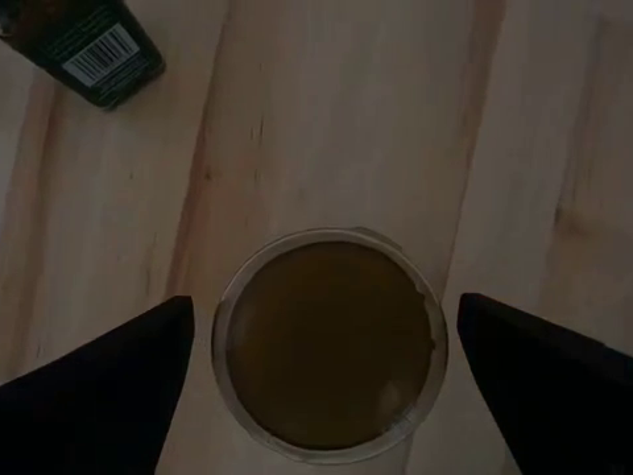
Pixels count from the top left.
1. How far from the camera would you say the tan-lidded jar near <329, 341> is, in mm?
Looks like 98 mm.
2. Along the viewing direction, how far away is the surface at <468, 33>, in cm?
Depth: 22.4 cm.
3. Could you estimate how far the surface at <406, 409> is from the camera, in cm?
9.8 cm from the camera.
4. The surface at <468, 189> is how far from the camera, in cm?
Its depth is about 22.2 cm.
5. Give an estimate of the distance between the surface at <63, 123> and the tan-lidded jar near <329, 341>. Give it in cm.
It's about 19.8 cm.
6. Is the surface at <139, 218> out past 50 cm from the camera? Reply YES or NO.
NO
